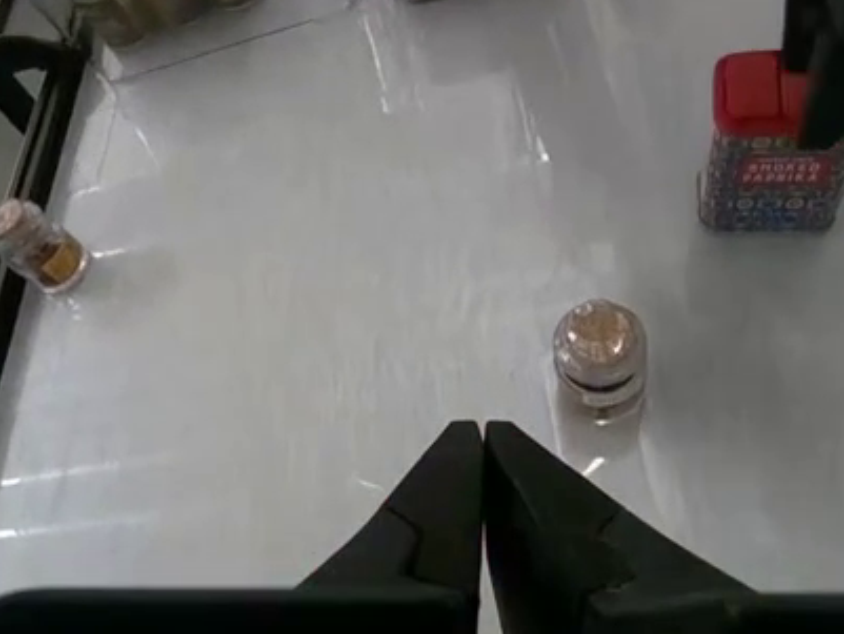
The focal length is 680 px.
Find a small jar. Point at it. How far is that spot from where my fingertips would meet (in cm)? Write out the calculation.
Where the fingertips would meet: at (486, 455), depth ≈ 11.0 cm
Small jar: at (36, 247), depth ≈ 42.9 cm
Forward = object depth − fingertip depth = 42.9 − 11.0 = 31.9 cm
Right of the fingertips ≈ -25.5 cm
Down from the fingertips ≈ -7.5 cm
Straight-line distance = √(forward² + right² + down²) = √(31.9² + (-25.5)² + (-7.5)²) = 41.5 cm
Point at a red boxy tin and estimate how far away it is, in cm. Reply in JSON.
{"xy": [771, 184], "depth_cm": 32.3}
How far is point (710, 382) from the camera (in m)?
0.324
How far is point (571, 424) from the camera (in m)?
0.330
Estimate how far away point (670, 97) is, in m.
0.410
